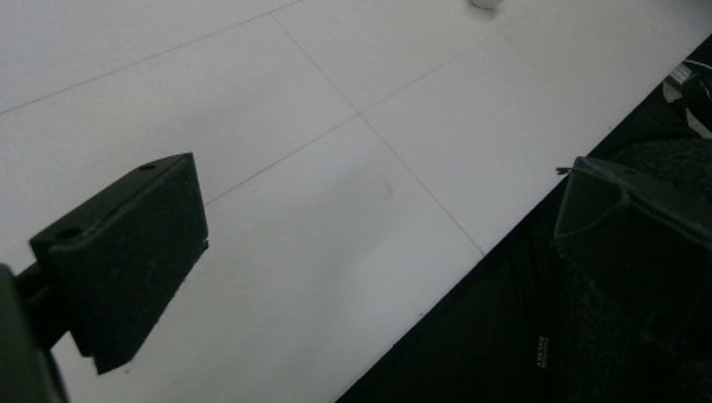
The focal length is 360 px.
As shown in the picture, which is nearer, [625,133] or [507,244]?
[507,244]

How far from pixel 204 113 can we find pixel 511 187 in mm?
180

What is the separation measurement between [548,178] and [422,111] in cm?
8.9

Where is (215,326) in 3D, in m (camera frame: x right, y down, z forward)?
(-0.058, 0.053, 0.153)

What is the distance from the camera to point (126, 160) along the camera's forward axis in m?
0.173

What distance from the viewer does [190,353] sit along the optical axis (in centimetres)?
14.6

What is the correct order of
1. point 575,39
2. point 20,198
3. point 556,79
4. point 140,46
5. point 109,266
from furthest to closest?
point 575,39 > point 556,79 > point 140,46 > point 20,198 > point 109,266

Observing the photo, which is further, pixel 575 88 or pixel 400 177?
pixel 575 88

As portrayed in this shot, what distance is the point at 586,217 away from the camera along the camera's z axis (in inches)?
3.00

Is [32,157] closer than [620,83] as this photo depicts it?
Yes

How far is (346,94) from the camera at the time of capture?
21.8cm

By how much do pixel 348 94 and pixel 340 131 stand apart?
2.8 cm

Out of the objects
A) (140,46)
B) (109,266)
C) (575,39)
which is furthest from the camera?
(575,39)

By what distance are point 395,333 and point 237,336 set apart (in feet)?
0.229

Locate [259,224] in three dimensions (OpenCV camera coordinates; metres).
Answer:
(-0.046, 0.011, 0.175)

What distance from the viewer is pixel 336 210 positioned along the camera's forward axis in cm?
18.7

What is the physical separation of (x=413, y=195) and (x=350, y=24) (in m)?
0.128

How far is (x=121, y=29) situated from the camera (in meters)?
0.203

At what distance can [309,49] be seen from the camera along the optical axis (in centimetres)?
22.7

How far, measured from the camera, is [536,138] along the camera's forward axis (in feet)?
0.776

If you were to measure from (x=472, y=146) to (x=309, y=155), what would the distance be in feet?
0.330

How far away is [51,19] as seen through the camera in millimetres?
196

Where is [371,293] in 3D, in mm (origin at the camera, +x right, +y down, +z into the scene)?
(8, 44, 173)
